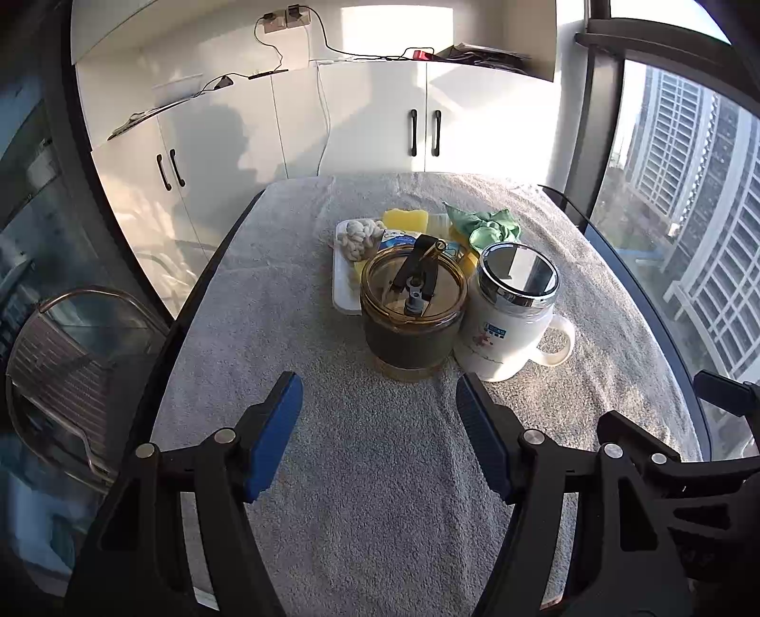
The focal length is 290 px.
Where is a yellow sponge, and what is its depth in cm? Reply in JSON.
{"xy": [397, 219], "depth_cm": 41.3}
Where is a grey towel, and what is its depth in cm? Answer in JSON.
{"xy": [378, 515], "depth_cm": 19.6}
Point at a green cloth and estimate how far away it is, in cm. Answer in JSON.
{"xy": [484, 228], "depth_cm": 34.7}
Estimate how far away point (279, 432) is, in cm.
8.7
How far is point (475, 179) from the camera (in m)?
0.635
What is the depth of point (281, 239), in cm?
47.5
